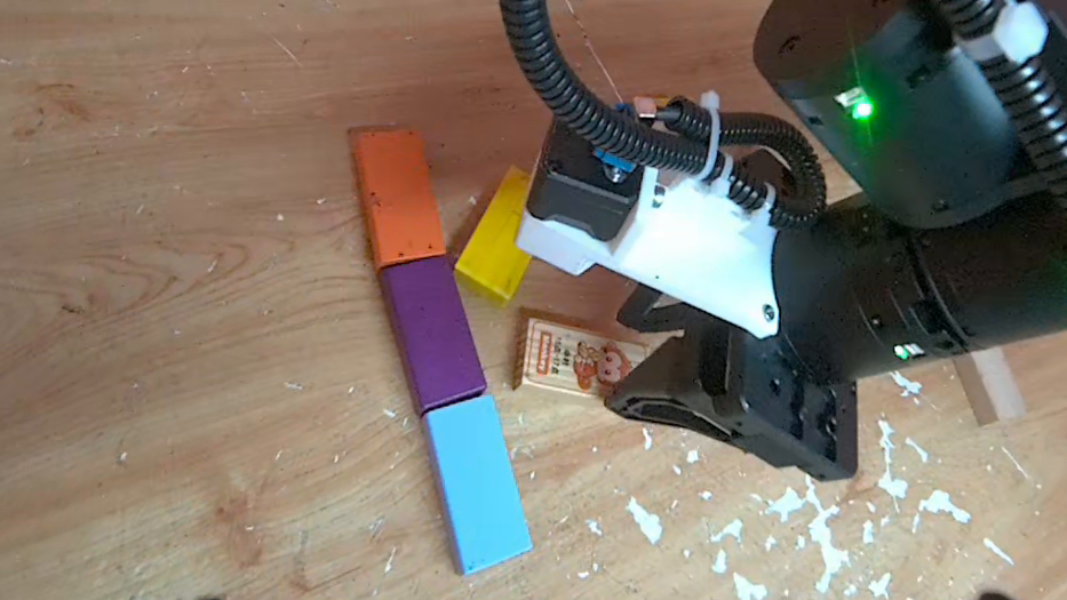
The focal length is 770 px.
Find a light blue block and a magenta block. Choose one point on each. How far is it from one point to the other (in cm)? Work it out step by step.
Light blue block: pixel (477, 477), depth ≈ 30.9 cm
Magenta block: pixel (446, 377), depth ≈ 32.2 cm
Gap in the image plane ≈ 3.8 cm
Depth gap = 32.2 − 30.9 = 1.3 cm
Distance = √(gap in the image plane² + depth gap²) = √(3.8² + 1.3²) = 4.0 cm
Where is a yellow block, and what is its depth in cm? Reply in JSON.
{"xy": [492, 263], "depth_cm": 35.1}
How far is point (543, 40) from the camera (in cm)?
17.1
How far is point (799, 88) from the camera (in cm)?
18.1
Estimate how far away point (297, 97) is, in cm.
36.6
